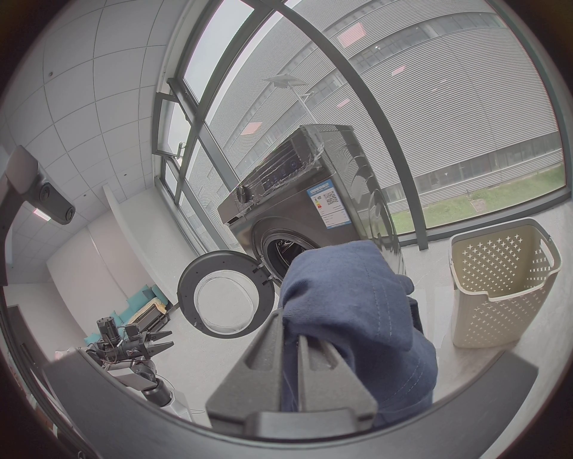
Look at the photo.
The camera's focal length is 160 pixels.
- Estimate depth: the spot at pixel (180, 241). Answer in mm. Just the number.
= 3451
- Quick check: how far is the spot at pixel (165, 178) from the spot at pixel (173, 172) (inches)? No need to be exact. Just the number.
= 46
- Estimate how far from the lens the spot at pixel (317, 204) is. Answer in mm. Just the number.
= 360
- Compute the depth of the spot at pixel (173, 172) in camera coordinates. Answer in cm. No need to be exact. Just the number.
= 252
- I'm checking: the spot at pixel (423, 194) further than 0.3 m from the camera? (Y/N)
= Y
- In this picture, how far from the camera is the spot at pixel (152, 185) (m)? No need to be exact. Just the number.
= 3.27
